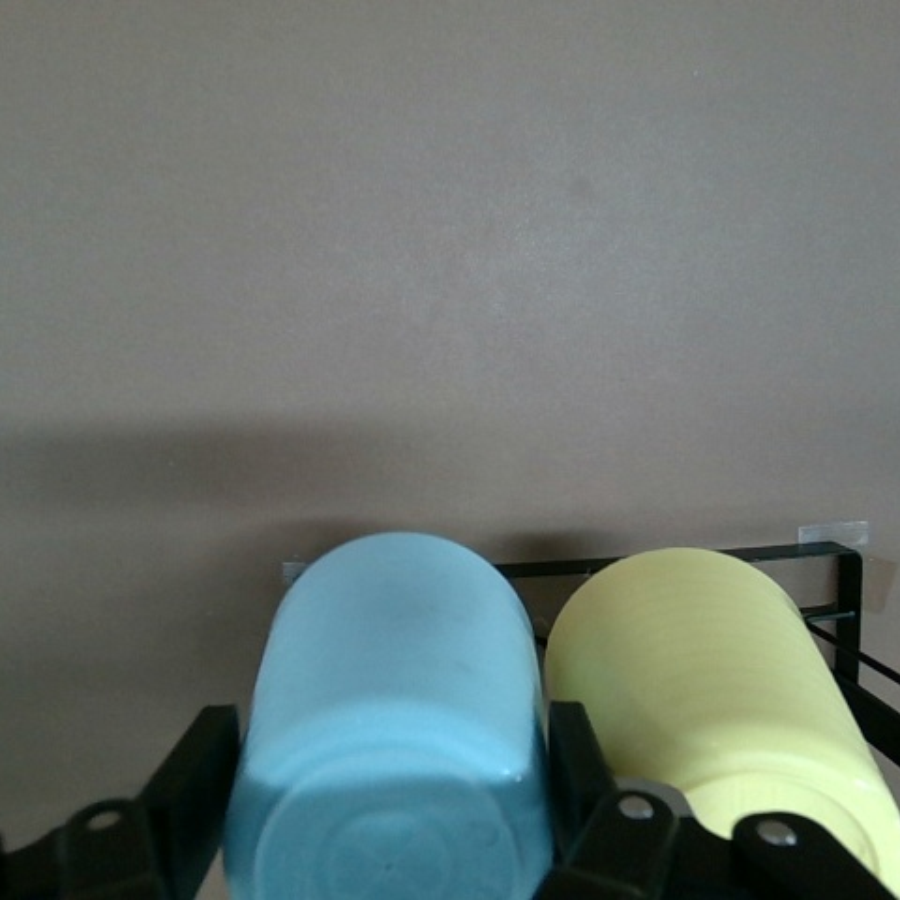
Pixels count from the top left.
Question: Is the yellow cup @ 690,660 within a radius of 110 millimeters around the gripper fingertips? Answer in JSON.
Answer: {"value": true}

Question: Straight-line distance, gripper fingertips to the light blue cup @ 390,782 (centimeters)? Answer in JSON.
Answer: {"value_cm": 4.5}

